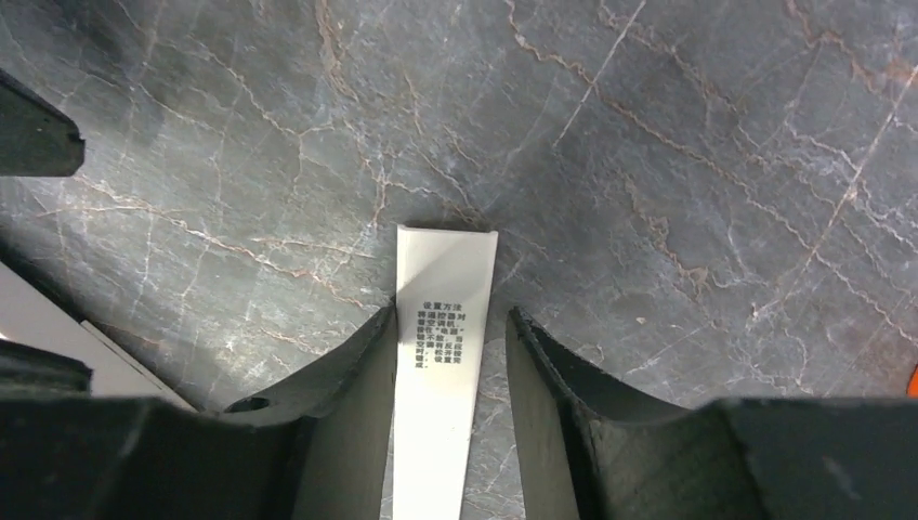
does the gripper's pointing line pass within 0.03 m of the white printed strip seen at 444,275 Yes
